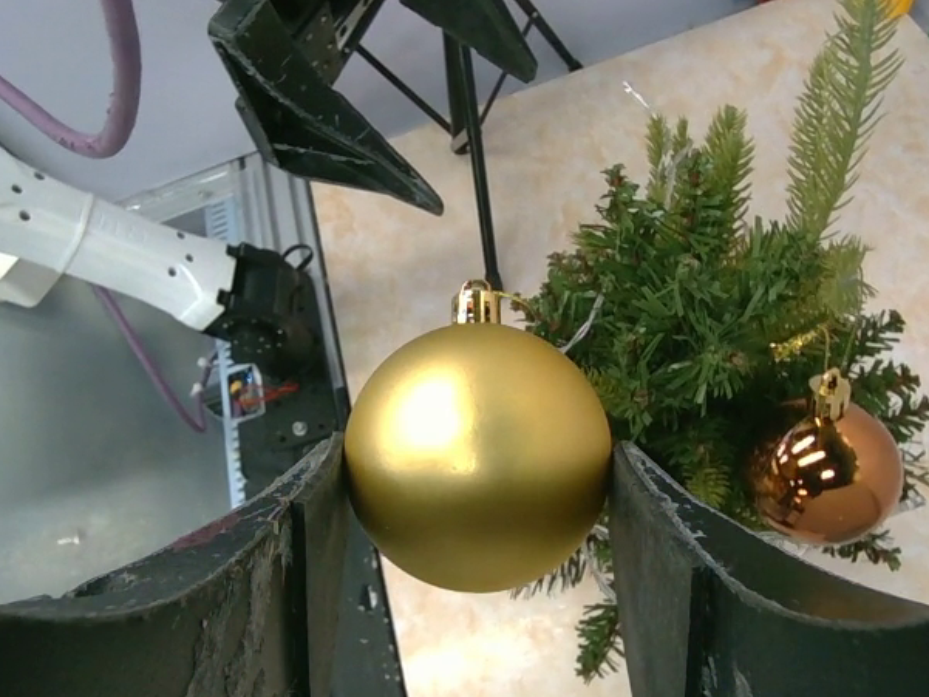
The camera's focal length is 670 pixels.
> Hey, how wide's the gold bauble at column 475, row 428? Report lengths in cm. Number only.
5.3
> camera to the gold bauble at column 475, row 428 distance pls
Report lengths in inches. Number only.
4.9
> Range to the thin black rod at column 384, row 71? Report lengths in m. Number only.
0.717
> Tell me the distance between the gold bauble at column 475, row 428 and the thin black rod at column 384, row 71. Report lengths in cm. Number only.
68.7
